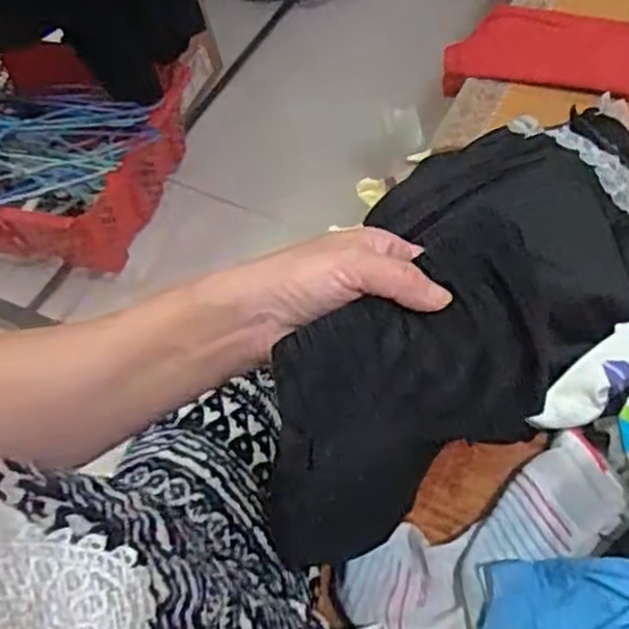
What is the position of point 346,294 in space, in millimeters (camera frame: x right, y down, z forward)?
(20, -13, 390)

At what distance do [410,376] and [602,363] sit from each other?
26.1 cm

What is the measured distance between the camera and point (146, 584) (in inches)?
11.47

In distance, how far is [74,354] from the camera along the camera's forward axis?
1.415 ft

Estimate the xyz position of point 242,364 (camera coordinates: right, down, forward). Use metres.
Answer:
(-0.035, 0.024, 0.422)

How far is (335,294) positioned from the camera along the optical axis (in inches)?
15.33

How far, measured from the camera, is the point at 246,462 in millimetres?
612

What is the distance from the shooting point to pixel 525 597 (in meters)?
0.586

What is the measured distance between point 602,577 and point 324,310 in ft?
1.127

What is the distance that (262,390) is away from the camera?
2.091 ft

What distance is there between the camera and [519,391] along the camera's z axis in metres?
0.527

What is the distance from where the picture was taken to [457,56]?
90.7 cm

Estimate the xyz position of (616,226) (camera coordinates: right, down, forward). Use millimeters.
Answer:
(297, -87, 681)

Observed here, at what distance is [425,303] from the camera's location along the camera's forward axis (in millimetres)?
398
